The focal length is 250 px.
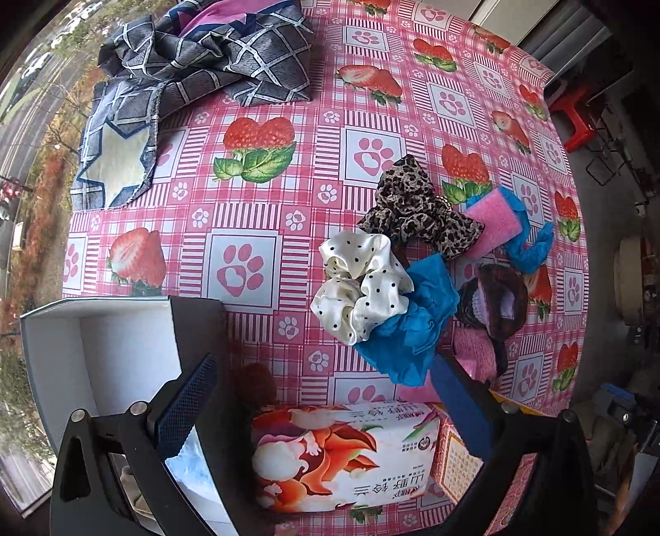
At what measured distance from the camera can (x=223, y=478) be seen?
122mm

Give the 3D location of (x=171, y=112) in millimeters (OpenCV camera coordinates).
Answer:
(-175, -194, 204)

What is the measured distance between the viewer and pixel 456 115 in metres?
0.26

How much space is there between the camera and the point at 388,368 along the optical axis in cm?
17.8

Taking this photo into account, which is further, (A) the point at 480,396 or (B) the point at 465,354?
(B) the point at 465,354

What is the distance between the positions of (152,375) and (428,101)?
1.506ft

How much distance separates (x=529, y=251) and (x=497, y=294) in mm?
108

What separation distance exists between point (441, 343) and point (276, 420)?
17.2 cm

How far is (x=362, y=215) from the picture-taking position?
233 millimetres

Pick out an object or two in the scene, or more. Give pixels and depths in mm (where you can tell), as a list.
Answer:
- polka-dot scrunchie (361, 287): 160 mm
- box (54, 355)
- blue cloth (417, 330): 177 mm

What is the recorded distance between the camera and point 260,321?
0.22 metres

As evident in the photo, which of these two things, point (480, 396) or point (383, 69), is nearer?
point (480, 396)

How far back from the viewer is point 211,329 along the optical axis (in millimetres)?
177

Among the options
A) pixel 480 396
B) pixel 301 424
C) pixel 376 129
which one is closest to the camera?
pixel 480 396

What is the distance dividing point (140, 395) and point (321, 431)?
0.19m

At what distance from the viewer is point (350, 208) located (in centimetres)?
23.2

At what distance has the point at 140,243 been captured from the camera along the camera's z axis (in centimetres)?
21.0

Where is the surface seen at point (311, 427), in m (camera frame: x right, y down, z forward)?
(-0.009, 0.110, 0.168)
